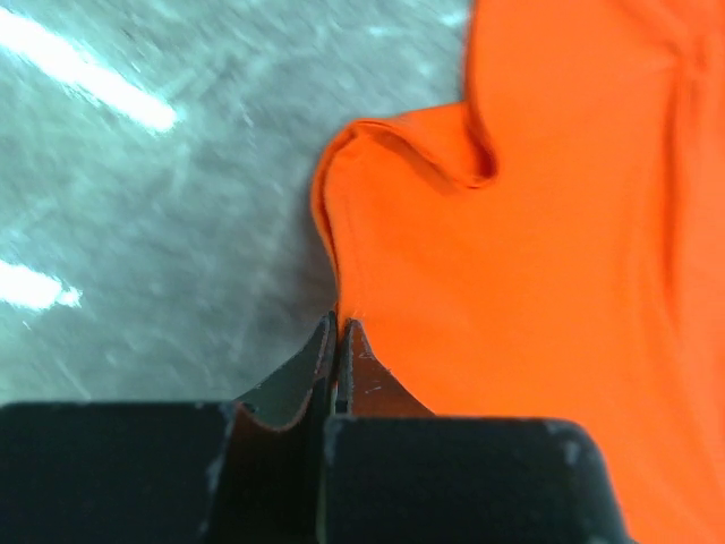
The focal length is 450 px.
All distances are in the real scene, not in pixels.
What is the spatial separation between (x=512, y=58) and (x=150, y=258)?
0.215 m

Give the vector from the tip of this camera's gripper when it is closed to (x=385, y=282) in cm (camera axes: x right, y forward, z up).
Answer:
(1.9, 7.9, 1.4)

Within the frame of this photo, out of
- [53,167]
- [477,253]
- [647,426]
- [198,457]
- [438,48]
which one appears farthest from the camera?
[647,426]

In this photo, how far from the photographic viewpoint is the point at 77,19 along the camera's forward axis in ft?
0.505

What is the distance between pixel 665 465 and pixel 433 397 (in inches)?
7.63

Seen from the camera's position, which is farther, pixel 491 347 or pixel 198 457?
pixel 491 347

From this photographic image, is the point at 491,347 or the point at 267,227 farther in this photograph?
the point at 491,347

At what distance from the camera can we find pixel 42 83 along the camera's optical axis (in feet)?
0.501

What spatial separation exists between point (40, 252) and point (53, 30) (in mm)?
78

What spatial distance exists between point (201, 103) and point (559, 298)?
0.733ft

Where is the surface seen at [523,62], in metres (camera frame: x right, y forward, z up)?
(0.092, 0.248, 0.119)

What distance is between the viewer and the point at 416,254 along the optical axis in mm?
236

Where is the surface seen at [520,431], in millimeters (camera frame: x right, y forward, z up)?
(12, 33, -12)

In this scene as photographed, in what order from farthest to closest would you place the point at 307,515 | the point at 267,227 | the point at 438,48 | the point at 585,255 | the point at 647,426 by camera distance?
1. the point at 647,426
2. the point at 585,255
3. the point at 438,48
4. the point at 267,227
5. the point at 307,515

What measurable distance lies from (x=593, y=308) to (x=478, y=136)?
133 mm

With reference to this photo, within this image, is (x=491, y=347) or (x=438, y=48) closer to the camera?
(x=438, y=48)

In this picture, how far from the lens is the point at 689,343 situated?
0.301 m

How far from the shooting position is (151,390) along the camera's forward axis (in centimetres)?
19.1

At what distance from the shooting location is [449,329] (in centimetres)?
24.5

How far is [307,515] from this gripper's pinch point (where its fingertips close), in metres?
0.084

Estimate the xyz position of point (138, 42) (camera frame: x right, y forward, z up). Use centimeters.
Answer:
(-8.3, 16.4, 8.7)

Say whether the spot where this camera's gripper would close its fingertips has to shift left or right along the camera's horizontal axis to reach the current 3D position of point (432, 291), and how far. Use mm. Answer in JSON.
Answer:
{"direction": "right", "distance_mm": 44}

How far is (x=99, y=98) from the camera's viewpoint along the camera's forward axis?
161 mm

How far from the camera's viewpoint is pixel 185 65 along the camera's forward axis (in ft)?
0.565

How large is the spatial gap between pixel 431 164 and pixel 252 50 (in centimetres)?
10.2

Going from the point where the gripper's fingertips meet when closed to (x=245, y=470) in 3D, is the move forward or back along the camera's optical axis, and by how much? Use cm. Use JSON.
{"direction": "back", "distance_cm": 10.8}

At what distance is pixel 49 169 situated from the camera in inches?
6.24
